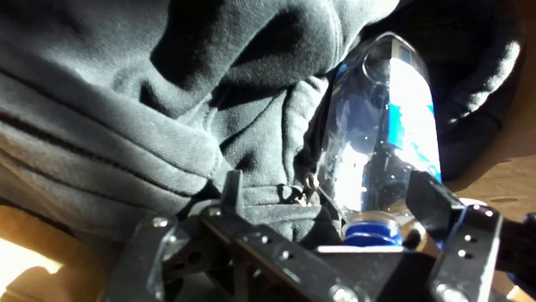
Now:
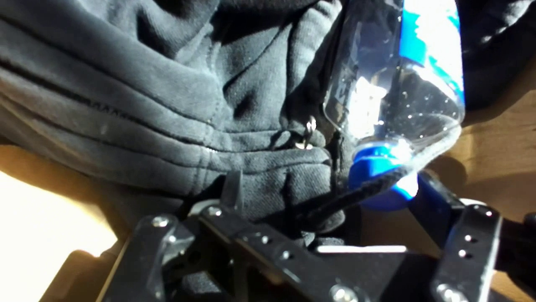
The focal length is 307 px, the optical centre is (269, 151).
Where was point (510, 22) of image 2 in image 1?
[472, 109]
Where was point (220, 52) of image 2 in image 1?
[216, 116]
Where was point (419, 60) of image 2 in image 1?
[396, 144]
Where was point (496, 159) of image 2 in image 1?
hidden
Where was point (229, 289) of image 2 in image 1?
on the gripper
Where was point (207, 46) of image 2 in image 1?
[205, 111]
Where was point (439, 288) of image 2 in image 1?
on the gripper
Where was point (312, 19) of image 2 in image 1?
[304, 90]
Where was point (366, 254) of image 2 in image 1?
on the gripper
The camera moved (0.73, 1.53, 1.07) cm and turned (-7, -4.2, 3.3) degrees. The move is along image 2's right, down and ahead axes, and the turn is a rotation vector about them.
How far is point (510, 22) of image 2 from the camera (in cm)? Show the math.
Same point in image 1: (472, 109)
Lens distortion: small
Without the rotation = (472, 109) rotated by (7, 4.2, -3.3) degrees = (508, 53)
Parallax in y = 53 - 22 = 31 px
Pixels from centre = 53 - 151 = -98 px
Depth = (focal length * move down - pixels from centre * move ahead) / parallax = (307 * 1.53 - (-98) * 1.07) / 31 = (469.71 - (-104.86)) / 31 = 574.57 / 31 = 18.5 cm
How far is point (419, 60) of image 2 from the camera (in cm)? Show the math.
Same point in image 1: (396, 144)
Lens distortion: small
Without the rotation = (396, 144) rotated by (7, 4.2, -3.3) degrees = (423, 97)
Parallax in y = 97 - 60 = 37 px
Pixels from centre = 97 - 151 = -54 px
Depth = (focal length * move down - pixels from centre * move ahead) / parallax = (307 * 1.53 - (-54) * 1.07) / 37 = (469.71 - (-57.78)) / 37 = 527.49 / 37 = 14.3 cm
